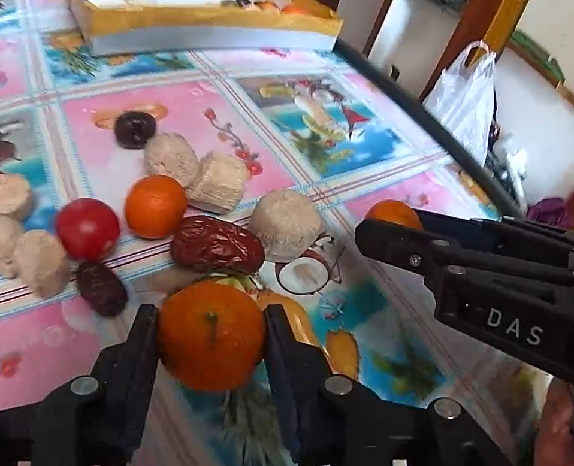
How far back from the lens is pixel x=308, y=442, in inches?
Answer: 2.8 inches
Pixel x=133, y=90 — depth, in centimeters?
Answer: 24.6 centimeters
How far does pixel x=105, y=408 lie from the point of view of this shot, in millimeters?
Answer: 69 millimeters
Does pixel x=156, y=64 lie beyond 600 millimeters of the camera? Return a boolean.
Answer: false
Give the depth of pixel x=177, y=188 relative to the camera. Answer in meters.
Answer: 0.171 meters
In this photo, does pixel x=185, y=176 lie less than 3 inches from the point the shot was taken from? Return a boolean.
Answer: false
